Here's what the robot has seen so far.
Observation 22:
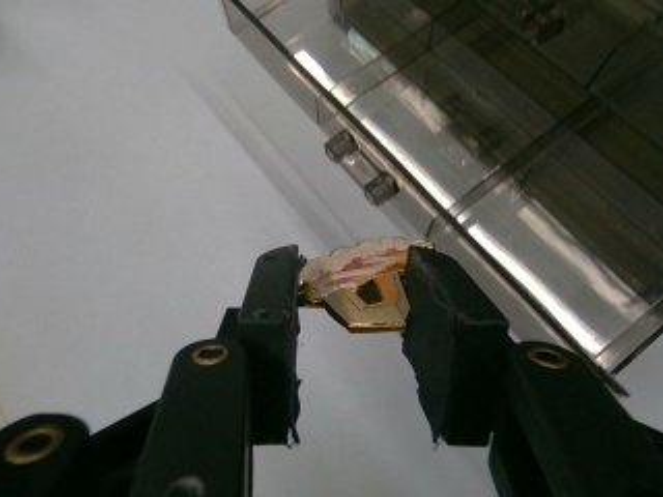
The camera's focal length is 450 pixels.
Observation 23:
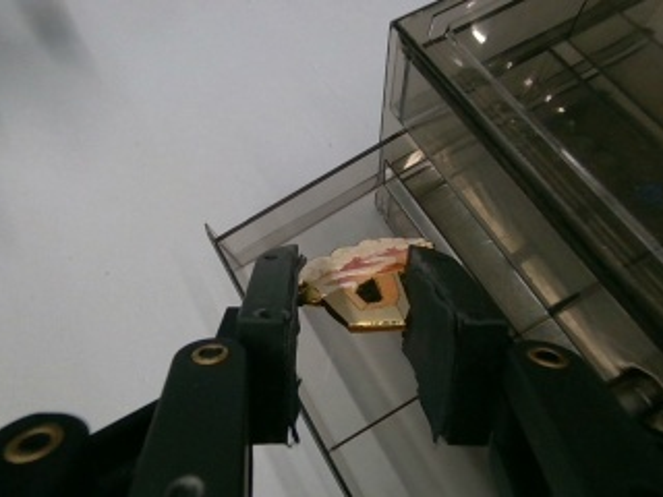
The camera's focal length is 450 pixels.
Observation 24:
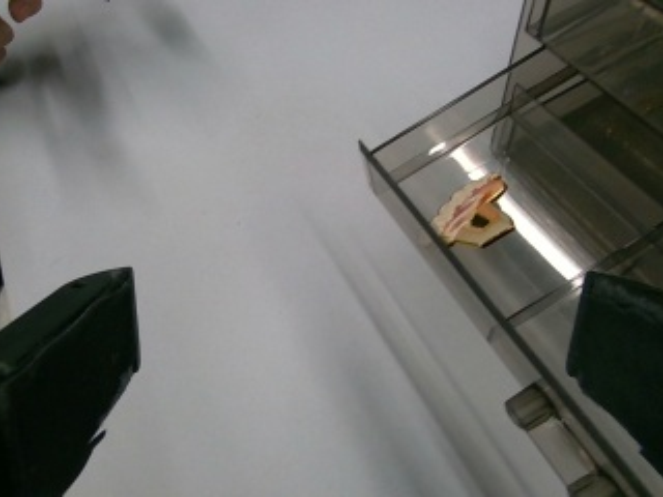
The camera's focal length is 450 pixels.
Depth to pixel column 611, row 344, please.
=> 3.2 inches
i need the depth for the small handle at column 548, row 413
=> 5.0 inches
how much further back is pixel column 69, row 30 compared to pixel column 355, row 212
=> 4.9 inches
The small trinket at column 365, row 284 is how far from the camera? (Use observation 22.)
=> 3.5 inches
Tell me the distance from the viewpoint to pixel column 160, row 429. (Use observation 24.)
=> 7.6 inches
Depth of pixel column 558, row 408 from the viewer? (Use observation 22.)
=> 2.3 inches
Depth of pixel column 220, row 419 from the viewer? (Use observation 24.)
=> 7.6 inches
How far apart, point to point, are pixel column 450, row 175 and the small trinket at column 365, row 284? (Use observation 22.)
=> 6.2 inches
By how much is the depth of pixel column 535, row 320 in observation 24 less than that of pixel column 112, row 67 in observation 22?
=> 3.0 inches
